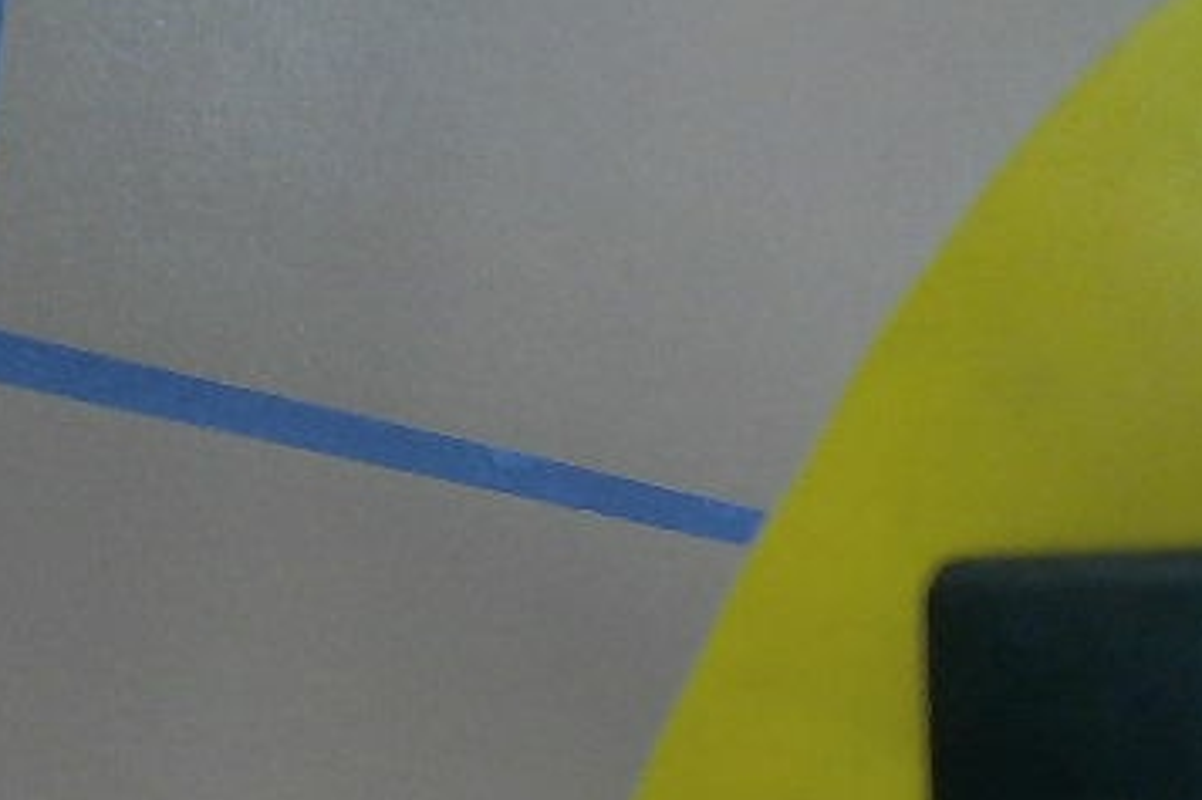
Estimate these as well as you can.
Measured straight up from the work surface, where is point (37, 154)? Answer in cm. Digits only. 0.0
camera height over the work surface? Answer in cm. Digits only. 31.1
